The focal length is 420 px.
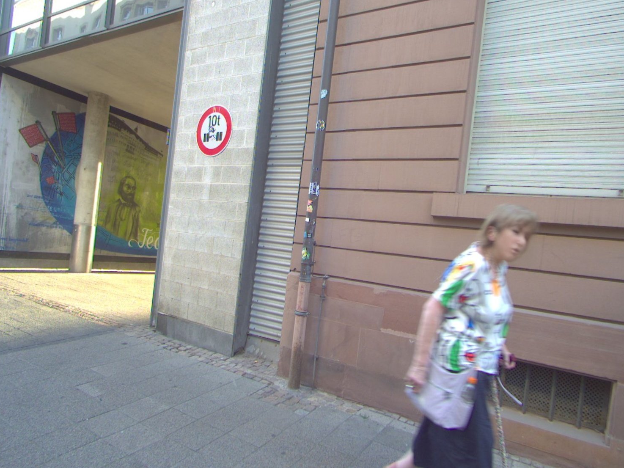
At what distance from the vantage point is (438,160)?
3564mm

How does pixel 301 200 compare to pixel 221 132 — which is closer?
pixel 301 200

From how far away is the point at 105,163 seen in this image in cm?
1114

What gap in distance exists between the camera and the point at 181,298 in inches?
198

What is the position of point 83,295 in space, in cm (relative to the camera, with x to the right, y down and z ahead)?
(-404, 105, 730)

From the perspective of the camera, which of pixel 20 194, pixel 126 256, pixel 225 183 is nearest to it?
pixel 225 183

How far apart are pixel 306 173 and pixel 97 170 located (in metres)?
7.90

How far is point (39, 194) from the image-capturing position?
9785mm

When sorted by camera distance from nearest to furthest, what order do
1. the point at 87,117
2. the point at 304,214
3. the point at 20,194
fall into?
the point at 304,214
the point at 20,194
the point at 87,117

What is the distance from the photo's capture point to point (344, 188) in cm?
395

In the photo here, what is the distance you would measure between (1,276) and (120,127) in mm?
4862

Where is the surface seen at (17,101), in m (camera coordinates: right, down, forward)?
(-6.50, -2.80, 9.27)

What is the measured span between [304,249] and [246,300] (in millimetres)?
1070

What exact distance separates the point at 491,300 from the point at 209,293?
11.4 ft

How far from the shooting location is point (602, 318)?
113 inches

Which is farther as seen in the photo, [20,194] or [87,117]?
[87,117]

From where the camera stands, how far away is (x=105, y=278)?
9.76m

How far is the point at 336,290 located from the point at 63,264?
29.9 ft

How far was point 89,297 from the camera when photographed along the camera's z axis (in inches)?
282

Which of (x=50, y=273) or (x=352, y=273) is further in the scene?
(x=50, y=273)

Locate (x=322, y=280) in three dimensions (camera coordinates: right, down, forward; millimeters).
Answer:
(105, 430, 3966)

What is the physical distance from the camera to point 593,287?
2.91m

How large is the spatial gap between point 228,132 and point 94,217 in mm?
6960
